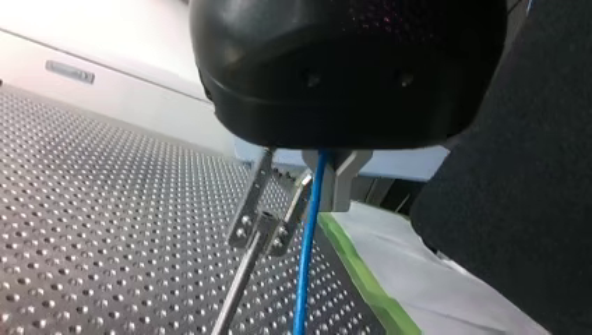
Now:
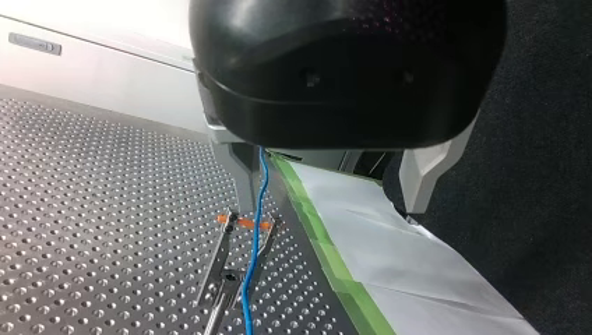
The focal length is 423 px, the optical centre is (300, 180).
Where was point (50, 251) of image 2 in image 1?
[63, 226]
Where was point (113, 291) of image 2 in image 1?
[126, 270]
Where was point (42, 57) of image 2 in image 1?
[76, 85]
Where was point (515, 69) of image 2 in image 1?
[551, 97]
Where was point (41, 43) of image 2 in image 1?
[75, 72]
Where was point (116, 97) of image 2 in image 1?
[143, 127]
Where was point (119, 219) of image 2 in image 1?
[138, 210]
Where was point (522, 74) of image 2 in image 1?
[559, 102]
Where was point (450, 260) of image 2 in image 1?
[488, 295]
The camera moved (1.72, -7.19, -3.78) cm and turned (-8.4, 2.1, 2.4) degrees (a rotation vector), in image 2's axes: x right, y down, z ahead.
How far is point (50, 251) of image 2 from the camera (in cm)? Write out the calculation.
Same point in image 1: (63, 226)
Lens distortion: small
Corrected for the turn = (63, 226) rotated by (8.4, -2.1, -2.4) degrees = (45, 174)
Parallax in y = 174 − 251 = -77 px
Pixels from centre = 174 − 180 = -6 px
Depth = (focal length × move down − pixels from centre × move ahead) ÷ parallax = (423 × (-7.19) − (-6) × (-3.78)) ÷ (-77) = (-3041.37 − 22.68) ÷ (-77) = -3064.05 ÷ (-77) = 39.8 cm
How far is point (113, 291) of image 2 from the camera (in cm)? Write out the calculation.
Same point in image 1: (126, 270)
Lens distortion: small
Corrected for the turn = (126, 270) rotated by (8.4, -2.1, -2.4) degrees = (114, 215)
Parallax in y = 215 − 291 = -76 px
Pixels from centre = 215 − 180 = 35 px
Depth = (focal length × move down − pixels from centre × move ahead) ÷ parallax = (423 × (-7.19) − 35 × (-3.78)) ÷ (-76) = (-3041.37 − (-132.3)) ÷ (-76) = -2909.07 ÷ (-76) = 38.3 cm
